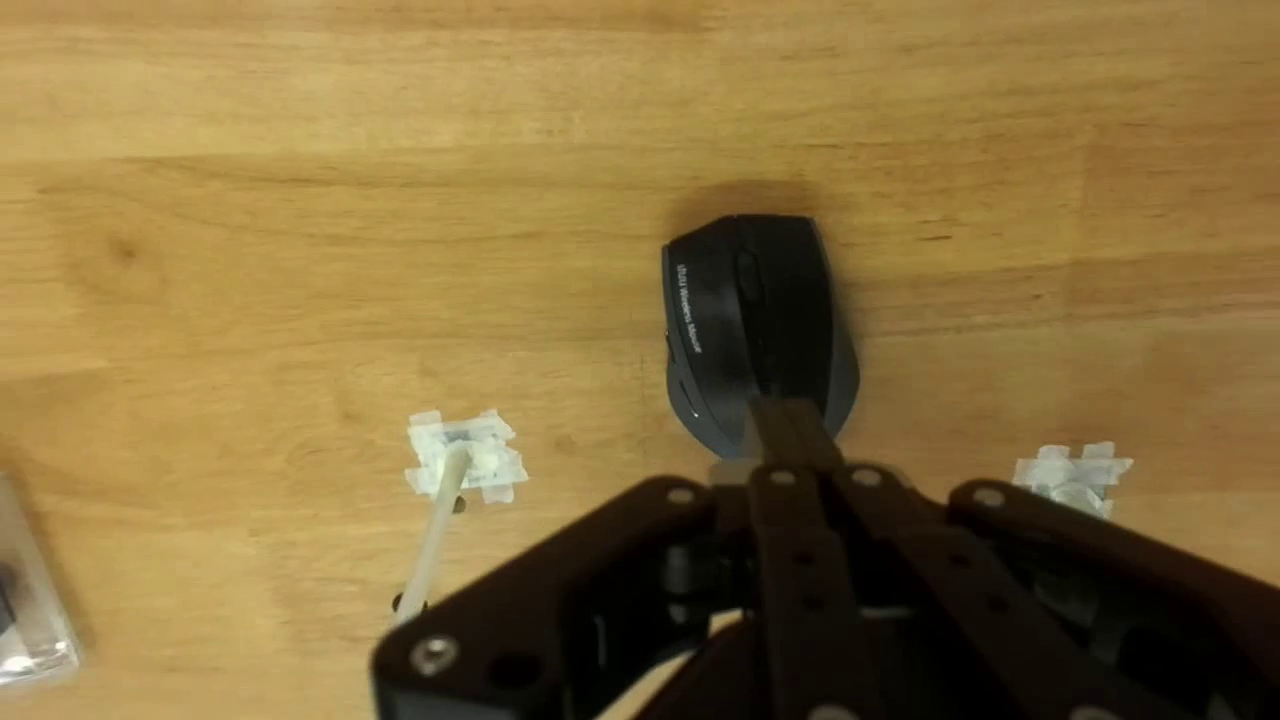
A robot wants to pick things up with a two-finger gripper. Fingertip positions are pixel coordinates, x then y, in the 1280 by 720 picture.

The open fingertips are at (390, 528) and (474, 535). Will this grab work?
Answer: Yes

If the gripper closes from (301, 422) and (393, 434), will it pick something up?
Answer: No

